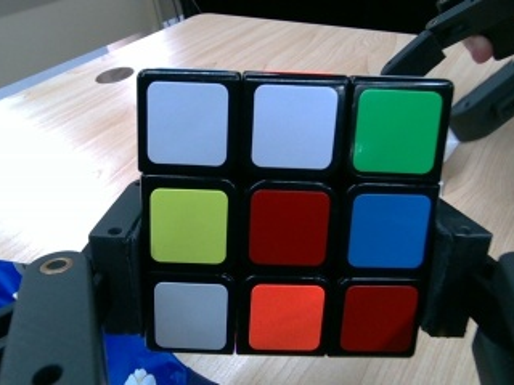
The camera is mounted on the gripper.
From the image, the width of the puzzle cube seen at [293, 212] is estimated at 6 cm.
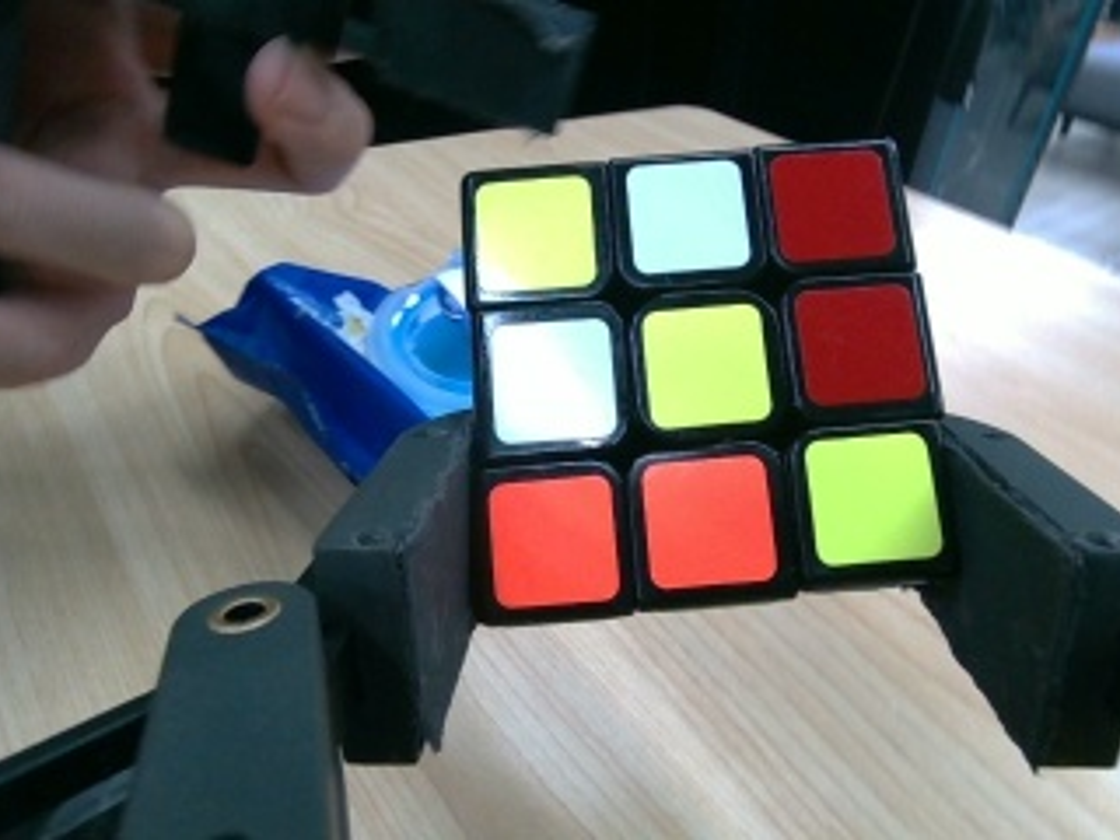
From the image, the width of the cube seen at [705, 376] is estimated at 6 cm.
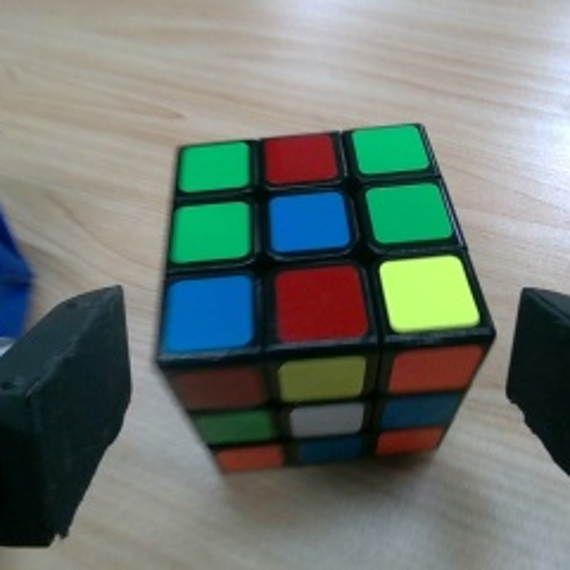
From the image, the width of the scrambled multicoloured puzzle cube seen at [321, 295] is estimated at 5 cm.
